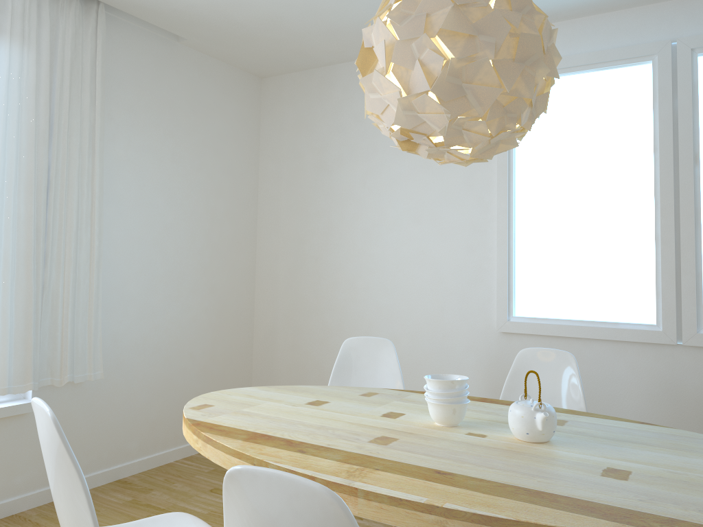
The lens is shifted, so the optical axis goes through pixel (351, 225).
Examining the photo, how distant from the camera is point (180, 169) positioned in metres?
3.98

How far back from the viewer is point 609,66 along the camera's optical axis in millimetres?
3338

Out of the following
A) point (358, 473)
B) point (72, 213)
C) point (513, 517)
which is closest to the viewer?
point (513, 517)

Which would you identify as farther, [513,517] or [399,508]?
[399,508]

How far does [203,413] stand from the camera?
2137 mm

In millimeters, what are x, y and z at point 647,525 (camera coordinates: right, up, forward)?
(610, -621, 1254)

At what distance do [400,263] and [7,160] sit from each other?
2299 millimetres

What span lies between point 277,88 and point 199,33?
903mm

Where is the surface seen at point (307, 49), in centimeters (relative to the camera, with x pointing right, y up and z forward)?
(-29, 117, 406)

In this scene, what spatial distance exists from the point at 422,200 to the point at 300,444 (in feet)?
7.71

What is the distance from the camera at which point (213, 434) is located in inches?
73.5

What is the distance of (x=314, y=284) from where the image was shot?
4299 millimetres

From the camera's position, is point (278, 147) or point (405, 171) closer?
point (405, 171)

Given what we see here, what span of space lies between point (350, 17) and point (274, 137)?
1.33 meters

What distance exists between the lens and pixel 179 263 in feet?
13.0

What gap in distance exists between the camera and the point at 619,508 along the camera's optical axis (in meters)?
1.35

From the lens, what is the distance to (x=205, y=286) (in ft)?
13.6

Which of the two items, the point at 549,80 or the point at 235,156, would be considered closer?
the point at 549,80

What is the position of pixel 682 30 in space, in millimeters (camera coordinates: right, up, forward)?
(1737, 1021, 3186)

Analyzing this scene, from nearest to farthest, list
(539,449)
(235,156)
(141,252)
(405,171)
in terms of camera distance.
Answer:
(539,449), (141,252), (405,171), (235,156)

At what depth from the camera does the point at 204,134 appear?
4.17 m

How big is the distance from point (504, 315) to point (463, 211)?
683 millimetres

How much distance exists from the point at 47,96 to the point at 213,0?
1009 mm
